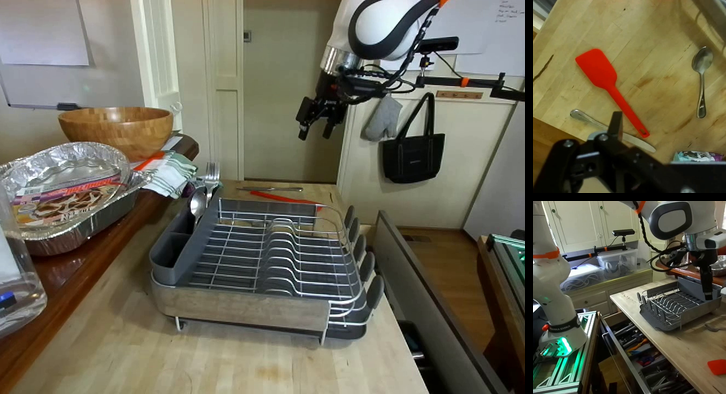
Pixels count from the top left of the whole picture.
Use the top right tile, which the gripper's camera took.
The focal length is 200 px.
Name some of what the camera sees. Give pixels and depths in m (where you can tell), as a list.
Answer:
- packet (697, 155): 0.533 m
- red spatula (598, 67): 0.401 m
- metal spoon (702, 59): 0.385 m
- knife (638, 142)

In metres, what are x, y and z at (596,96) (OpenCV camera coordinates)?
(-0.073, 0.000, 0.441)

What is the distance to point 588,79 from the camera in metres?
0.418

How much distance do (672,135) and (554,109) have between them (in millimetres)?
301

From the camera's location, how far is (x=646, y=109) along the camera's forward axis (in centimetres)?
47.0

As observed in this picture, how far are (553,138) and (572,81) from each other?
1.396 m

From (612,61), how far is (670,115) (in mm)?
199

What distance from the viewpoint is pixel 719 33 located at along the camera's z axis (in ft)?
1.261

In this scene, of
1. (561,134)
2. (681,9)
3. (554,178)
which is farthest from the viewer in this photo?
(561,134)

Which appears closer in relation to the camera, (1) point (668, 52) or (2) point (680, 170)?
(2) point (680, 170)

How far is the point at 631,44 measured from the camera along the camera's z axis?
15.15 inches

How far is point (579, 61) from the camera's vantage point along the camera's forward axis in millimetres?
392

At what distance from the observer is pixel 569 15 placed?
1.151ft

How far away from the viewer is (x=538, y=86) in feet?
1.374

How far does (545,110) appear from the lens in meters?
0.451

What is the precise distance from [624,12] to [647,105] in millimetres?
211

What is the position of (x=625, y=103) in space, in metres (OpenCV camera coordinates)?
(-0.008, 0.016, 0.451)

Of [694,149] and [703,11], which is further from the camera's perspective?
[694,149]
